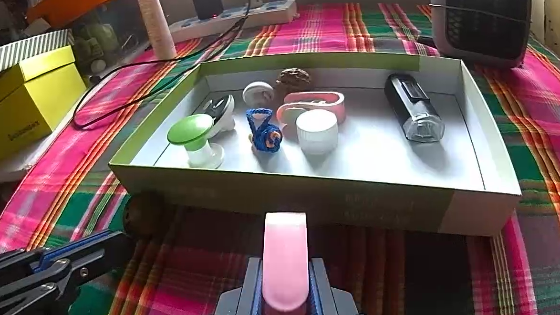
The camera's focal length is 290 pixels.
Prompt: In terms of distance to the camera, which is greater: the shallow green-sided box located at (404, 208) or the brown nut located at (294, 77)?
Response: The brown nut.

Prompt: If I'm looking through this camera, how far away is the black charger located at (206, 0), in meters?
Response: Approximately 0.43 m.

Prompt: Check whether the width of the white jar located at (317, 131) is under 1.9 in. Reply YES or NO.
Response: YES.

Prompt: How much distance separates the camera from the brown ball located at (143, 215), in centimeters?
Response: Approximately 16 cm.

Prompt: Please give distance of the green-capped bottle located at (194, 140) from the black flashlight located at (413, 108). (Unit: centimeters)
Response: Approximately 15 cm.

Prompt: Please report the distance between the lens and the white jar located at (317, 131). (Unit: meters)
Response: Approximately 0.18 m.

